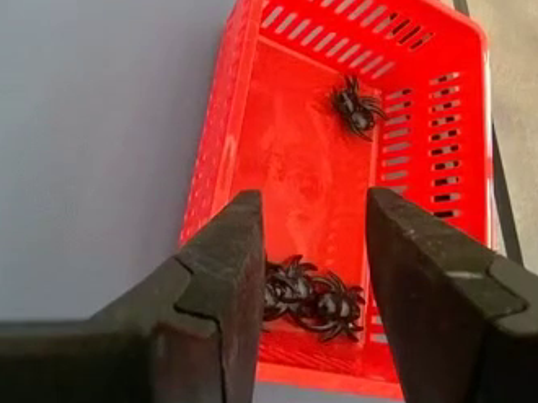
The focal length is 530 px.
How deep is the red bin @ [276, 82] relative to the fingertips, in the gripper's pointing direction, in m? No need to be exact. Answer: Approx. 0.13 metres
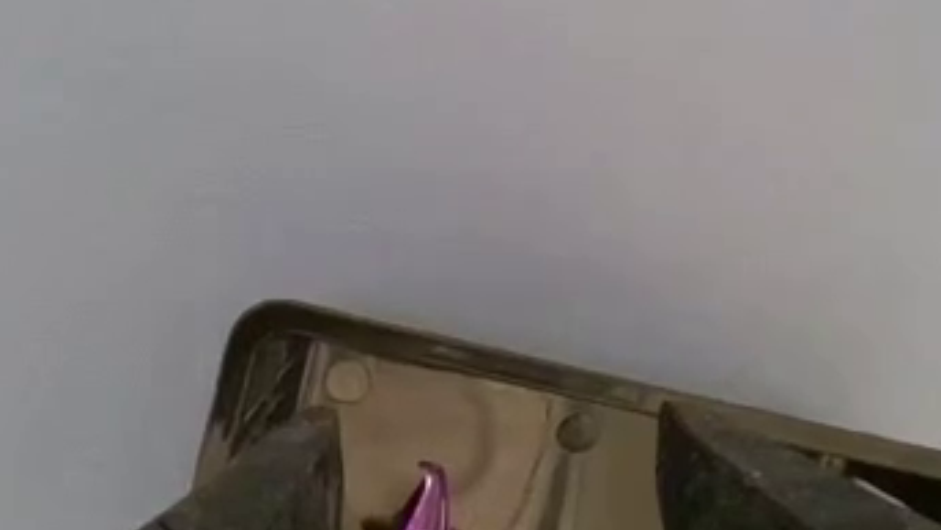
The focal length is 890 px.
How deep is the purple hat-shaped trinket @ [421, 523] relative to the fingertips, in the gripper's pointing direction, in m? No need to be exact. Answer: Approx. 0.07 metres
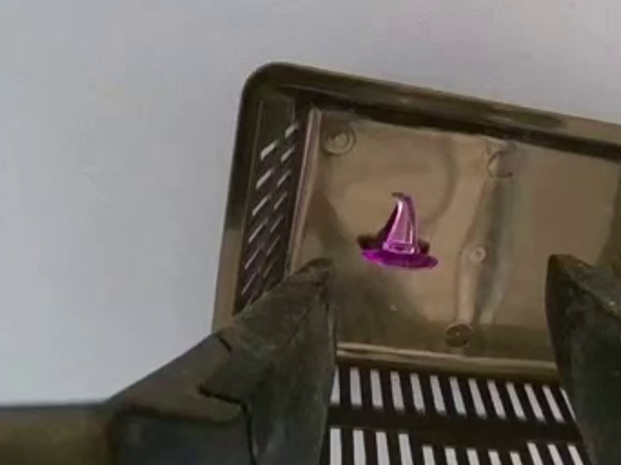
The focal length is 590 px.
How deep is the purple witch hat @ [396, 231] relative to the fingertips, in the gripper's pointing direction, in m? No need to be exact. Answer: Approx. 0.07 metres
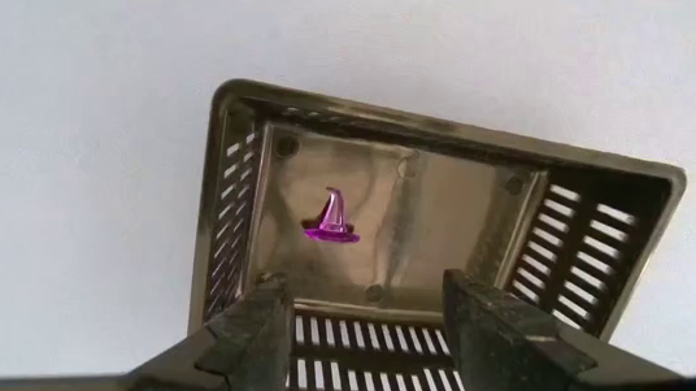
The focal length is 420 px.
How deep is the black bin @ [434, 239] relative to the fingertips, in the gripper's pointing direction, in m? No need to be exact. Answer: Approx. 0.08 metres
